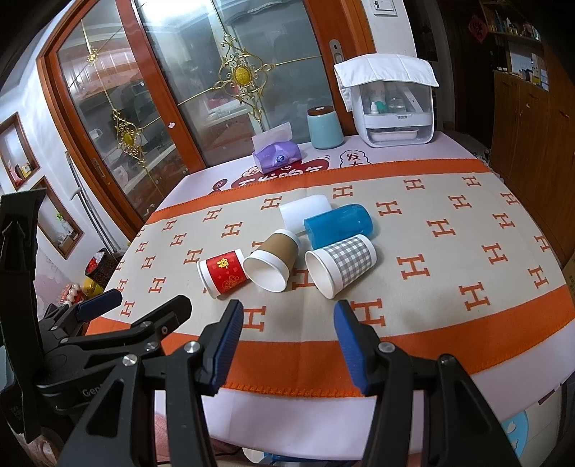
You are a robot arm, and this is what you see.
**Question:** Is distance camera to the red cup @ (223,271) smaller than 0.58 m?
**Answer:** Yes

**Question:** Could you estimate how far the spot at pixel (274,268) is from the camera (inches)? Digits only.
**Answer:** 12.9

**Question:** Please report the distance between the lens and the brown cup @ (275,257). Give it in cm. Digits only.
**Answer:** 31.6

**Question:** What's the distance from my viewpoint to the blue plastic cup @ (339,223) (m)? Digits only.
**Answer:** 0.337

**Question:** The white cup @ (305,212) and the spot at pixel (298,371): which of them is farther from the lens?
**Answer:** white cup @ (305,212)

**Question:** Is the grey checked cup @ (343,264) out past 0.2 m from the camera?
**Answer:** Yes

